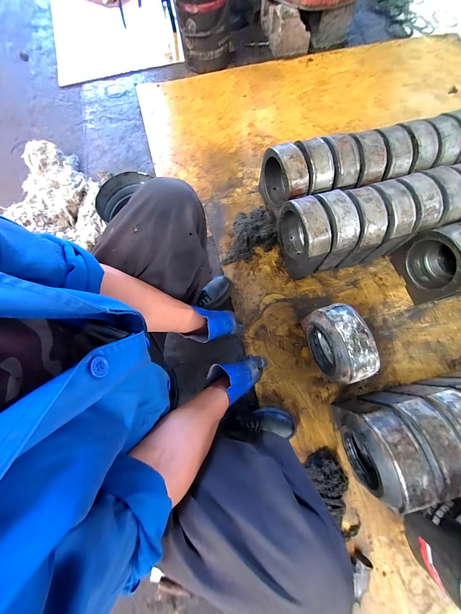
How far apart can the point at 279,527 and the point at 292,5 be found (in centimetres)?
194.3

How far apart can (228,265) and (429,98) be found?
1481 mm

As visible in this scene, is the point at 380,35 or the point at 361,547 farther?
the point at 380,35

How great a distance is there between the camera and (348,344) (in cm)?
55.8

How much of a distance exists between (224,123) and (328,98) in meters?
0.590

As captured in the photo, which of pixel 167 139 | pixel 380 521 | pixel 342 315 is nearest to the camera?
pixel 342 315

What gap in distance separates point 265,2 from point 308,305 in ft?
5.785

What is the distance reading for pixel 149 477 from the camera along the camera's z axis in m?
0.251

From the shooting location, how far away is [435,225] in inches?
29.47

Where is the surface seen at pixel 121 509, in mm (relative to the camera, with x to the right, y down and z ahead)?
(-110, 206, 219)

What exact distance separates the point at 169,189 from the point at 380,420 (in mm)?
704

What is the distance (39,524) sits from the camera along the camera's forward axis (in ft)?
0.400

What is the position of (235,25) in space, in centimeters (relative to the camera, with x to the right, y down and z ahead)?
(3.1, -175.1, 134.0)

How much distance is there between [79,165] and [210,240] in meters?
0.801

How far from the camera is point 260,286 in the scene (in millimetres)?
866

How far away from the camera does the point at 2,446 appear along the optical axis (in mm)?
120

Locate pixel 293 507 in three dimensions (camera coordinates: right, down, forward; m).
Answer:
(0.081, 0.257, 0.277)

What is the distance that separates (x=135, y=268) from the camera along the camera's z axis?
39.3 cm

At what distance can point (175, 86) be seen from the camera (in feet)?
3.931

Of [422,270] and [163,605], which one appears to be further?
[422,270]

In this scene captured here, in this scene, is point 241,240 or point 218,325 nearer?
point 218,325

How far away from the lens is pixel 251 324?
82.0 centimetres

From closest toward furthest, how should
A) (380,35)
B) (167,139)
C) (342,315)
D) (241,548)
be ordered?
(241,548), (342,315), (167,139), (380,35)
